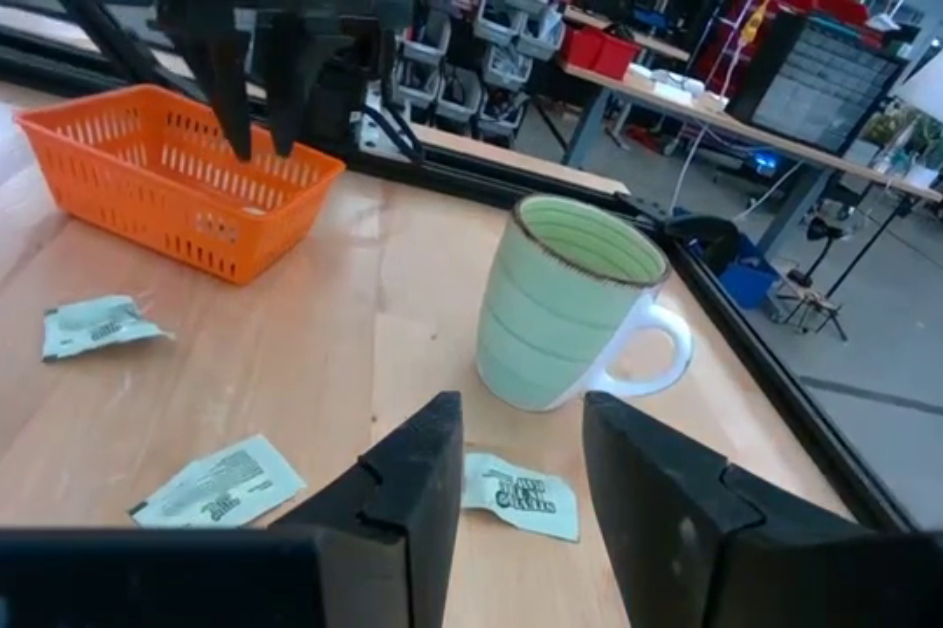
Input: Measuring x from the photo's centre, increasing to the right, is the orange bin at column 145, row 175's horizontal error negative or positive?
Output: negative
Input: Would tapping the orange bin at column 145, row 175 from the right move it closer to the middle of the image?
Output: no
